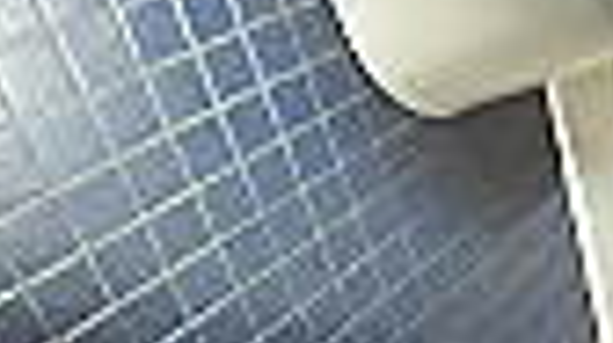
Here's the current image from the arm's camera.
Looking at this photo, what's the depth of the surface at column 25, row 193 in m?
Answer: 0.497 meters
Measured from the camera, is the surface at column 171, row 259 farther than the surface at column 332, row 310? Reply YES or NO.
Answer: NO
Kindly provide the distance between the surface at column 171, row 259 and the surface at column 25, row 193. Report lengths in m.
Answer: 0.127 meters
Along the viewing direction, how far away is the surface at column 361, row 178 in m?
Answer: 0.676 meters
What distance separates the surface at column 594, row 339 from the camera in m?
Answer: 0.944 meters
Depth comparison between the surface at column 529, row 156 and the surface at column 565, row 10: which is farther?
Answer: the surface at column 529, row 156
